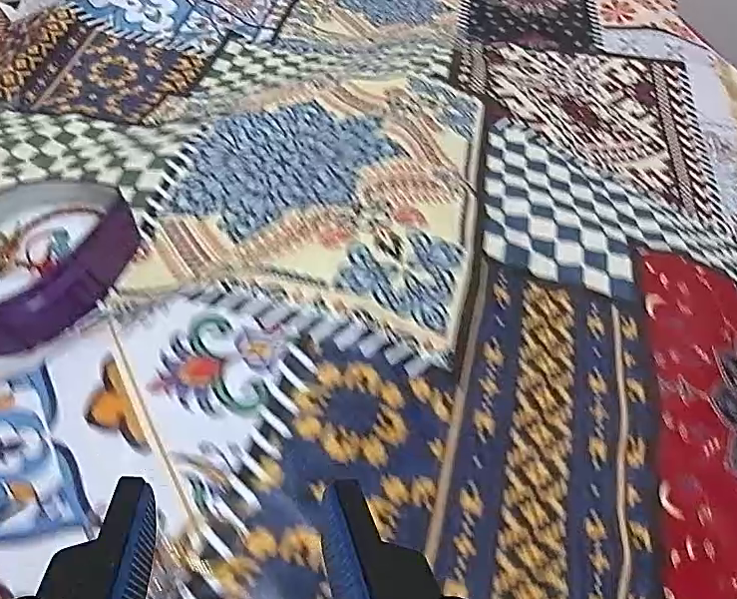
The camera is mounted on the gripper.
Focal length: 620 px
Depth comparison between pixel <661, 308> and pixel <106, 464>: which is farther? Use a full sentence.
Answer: Of the pair pixel <661, 308> and pixel <106, 464>, the one farther out is pixel <661, 308>.
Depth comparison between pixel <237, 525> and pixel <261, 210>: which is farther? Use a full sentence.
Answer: Of the pair pixel <237, 525> and pixel <261, 210>, the one farther out is pixel <261, 210>.
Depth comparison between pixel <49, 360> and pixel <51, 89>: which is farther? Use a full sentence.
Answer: Of the pair pixel <49, 360> and pixel <51, 89>, the one farther out is pixel <51, 89>.
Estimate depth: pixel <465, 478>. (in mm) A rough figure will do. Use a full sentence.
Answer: Looking through the camera, pixel <465, 478> is about 214 mm away.
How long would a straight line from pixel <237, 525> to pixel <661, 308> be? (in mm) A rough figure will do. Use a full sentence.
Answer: The real-world distance between pixel <237, 525> and pixel <661, 308> is approximately 232 mm.
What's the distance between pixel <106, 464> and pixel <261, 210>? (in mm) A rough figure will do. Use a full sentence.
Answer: In the real scene, pixel <106, 464> and pixel <261, 210> are separated by 169 mm, point to point.
